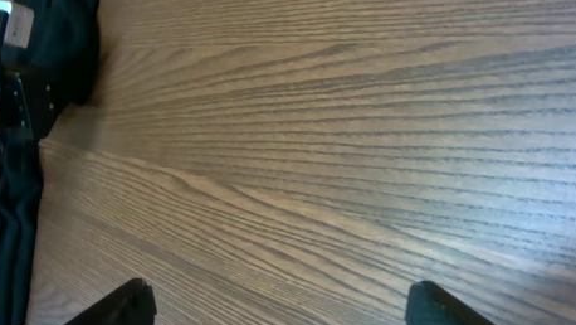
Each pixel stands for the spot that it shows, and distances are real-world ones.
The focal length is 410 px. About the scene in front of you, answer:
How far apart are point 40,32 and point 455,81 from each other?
531 millimetres

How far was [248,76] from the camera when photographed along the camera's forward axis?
1.142 feet

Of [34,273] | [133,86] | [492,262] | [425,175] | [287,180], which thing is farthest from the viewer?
[34,273]

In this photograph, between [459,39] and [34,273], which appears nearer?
[459,39]

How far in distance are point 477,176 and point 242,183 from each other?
175 millimetres

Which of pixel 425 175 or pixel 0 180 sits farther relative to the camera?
pixel 0 180

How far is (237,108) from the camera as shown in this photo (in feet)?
1.146

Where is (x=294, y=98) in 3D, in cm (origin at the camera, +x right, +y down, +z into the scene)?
(0.5, -4.9, 31.6)

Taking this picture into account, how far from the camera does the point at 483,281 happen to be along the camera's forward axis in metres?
0.224

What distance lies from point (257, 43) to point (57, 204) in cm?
33.0

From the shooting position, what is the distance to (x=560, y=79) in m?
0.219

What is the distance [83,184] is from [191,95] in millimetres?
186

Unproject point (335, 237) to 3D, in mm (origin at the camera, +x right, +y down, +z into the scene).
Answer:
(32, 50, 277)

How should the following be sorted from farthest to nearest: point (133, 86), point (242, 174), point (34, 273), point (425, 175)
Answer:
point (34, 273) > point (133, 86) > point (242, 174) > point (425, 175)

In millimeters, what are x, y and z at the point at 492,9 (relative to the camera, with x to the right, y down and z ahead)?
(123, -92, 245)

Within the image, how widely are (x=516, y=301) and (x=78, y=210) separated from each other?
17.13 inches

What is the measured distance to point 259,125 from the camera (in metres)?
0.331

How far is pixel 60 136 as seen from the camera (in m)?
0.515

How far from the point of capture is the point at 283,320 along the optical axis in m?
0.289

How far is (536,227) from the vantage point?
21.4cm

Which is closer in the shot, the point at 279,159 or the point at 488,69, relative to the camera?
the point at 488,69

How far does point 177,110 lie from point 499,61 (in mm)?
278

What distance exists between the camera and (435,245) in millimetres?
240
